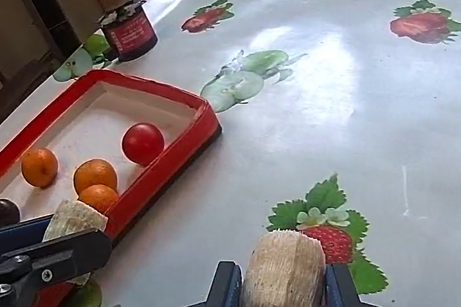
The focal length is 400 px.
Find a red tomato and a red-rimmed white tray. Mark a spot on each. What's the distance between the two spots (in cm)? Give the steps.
Red tomato: at (142, 142), depth: about 27.9 cm
Red-rimmed white tray: at (85, 122), depth: about 37.1 cm
Gap across the image: about 10.4 cm
Depth gap = 37.1 - 27.9 = 9.2 cm
Total distance = sqrt(gap across the image^2 + depth gap^2) = sqrt(10.4^2 + 9.2^2) = 13.9 cm
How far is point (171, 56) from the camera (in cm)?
41.9
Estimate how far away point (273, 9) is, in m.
0.431
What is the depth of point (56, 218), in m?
0.170
